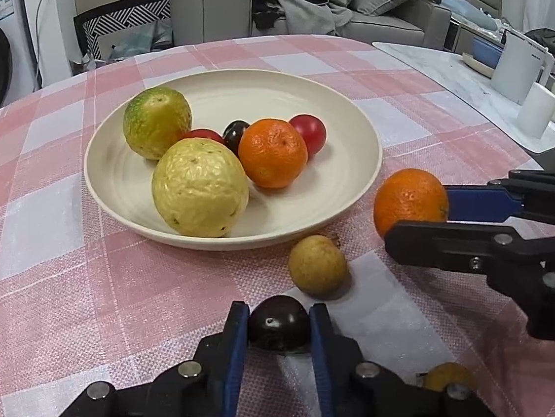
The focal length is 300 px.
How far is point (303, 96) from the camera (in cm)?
24.3
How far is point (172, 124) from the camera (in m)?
0.17
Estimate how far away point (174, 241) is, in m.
0.13
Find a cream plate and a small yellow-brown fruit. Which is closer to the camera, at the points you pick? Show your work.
Cream plate: at (342, 171), depth: about 19.8 cm
Small yellow-brown fruit: at (317, 265), depth: about 12.8 cm
Depths: 12.8 < 19.8
Answer: small yellow-brown fruit
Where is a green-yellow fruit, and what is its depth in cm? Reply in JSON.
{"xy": [156, 120], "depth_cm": 16.0}
